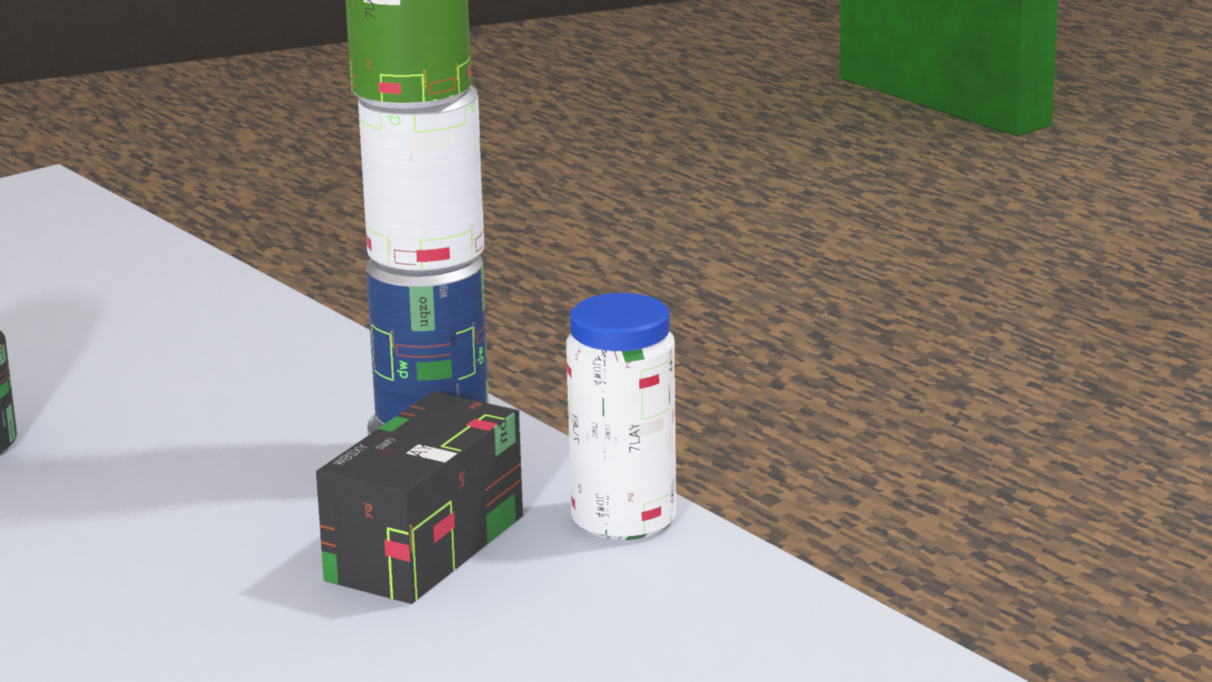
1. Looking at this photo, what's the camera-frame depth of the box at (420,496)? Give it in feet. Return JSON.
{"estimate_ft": 5.0}
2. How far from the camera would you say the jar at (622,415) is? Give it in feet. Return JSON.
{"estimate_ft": 5.1}
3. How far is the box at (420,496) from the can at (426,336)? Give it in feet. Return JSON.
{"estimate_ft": 0.5}
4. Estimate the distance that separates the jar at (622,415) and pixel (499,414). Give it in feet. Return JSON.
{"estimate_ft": 0.3}
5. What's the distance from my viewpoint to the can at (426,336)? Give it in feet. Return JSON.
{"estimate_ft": 5.4}
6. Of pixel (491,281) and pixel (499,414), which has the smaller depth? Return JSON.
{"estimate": "pixel (499,414)"}
